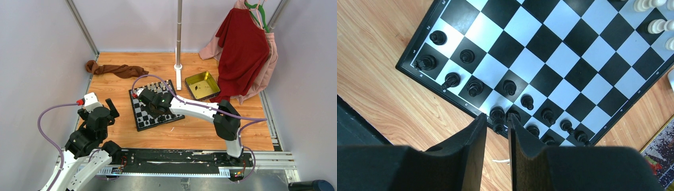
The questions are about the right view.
In this image, the depth of point (662, 50) is roughly 214 millimeters.
Relative to the camera, the board @ (543, 51) sits at a depth of 203 millimeters.
Seen from the camera, point (609, 136) lies at a depth of 266 millimeters.
The z-distance from the camera to point (405, 61) is 195 millimeters.
Between point (396, 176) and point (628, 87), the one that comes first in depth is point (396, 176).
Looking at point (553, 33) and point (455, 142), what sits nearer the lens is point (455, 142).
The vector from the board @ (543, 51) to point (455, 142) has a length of 158 millimeters.
